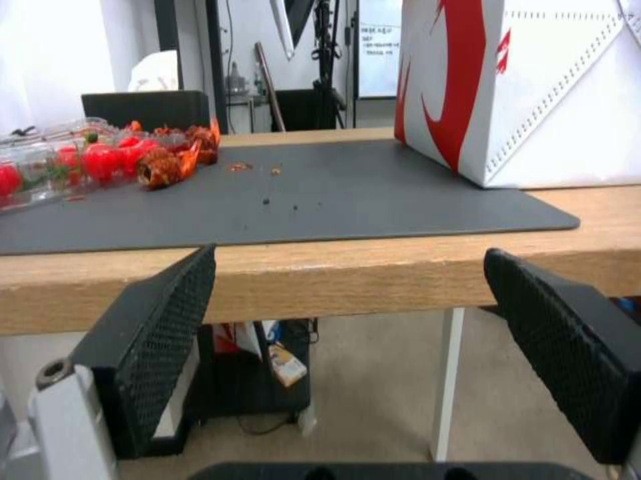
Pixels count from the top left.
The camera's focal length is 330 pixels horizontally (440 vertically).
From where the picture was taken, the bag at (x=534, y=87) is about 247 millimeters away.
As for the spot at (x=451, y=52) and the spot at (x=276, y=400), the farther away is the spot at (x=276, y=400).
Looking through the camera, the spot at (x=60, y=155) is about 286 millimeters away.
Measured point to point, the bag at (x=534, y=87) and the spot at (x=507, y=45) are 33 millimeters apart.
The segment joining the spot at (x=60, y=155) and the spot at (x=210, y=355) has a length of 1035 millimeters.
